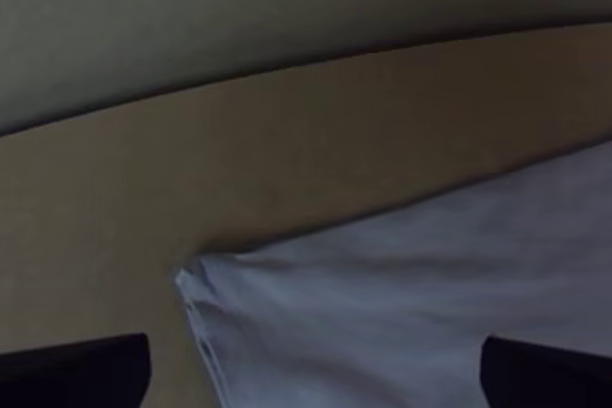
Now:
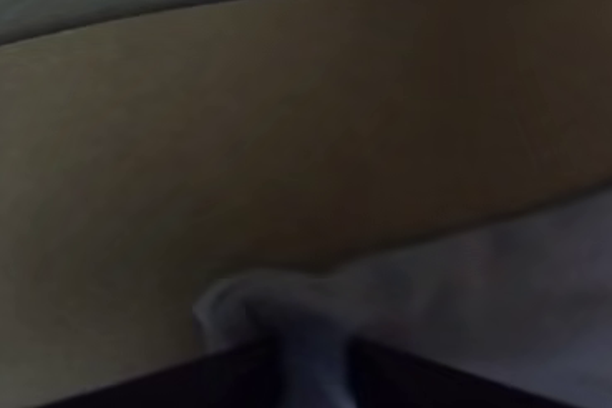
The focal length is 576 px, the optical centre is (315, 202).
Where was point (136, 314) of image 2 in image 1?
[144, 278]
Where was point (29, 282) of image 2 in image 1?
[81, 265]
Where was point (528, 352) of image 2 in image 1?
[376, 294]
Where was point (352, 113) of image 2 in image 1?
[268, 157]
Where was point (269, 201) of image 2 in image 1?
[218, 212]
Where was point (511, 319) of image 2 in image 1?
[365, 275]
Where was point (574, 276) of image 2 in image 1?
[412, 248]
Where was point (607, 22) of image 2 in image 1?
[461, 73]
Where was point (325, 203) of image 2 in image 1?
[251, 211]
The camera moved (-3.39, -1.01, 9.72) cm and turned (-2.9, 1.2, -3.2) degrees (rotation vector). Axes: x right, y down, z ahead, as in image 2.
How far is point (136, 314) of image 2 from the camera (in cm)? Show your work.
Same point in image 1: (144, 278)
Lens distortion: too large to triangulate
Depth by eye ≈ 12.4 cm
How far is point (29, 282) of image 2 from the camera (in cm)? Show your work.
Same point in image 1: (81, 265)
Lens distortion: too large to triangulate
Depth by eye ≈ 12.4 cm
